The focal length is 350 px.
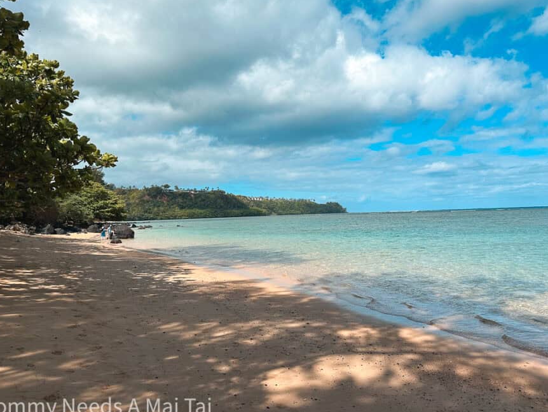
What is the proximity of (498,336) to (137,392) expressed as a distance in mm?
6170

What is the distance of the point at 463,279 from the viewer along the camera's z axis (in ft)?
40.8

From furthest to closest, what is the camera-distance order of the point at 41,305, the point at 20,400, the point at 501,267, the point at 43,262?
the point at 501,267 > the point at 43,262 > the point at 41,305 > the point at 20,400

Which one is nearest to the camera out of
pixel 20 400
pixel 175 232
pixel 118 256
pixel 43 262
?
pixel 20 400

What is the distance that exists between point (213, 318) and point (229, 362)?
7.46 ft

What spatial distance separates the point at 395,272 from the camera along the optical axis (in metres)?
13.7

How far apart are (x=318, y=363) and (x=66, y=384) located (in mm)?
2915

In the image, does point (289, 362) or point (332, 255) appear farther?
point (332, 255)

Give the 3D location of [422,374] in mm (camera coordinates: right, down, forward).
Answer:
(1866, 2106, 4469)

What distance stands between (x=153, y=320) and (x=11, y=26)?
17.9 ft

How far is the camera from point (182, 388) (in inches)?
147

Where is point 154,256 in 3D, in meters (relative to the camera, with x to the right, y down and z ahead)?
(-6.50, 2.71, 18.78)

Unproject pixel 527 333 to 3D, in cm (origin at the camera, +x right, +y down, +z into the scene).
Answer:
(479, 239, 670)

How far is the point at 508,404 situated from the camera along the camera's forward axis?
3.75 m

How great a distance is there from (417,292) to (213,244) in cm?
2163

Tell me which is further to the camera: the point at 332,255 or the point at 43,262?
the point at 332,255

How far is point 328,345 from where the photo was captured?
5.44m

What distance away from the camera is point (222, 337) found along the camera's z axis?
5.57 metres

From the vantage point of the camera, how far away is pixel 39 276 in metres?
9.56

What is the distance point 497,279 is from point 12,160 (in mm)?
14775

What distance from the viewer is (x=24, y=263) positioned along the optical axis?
37.5 ft

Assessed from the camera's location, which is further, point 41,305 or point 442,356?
point 41,305

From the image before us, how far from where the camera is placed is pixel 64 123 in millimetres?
7422
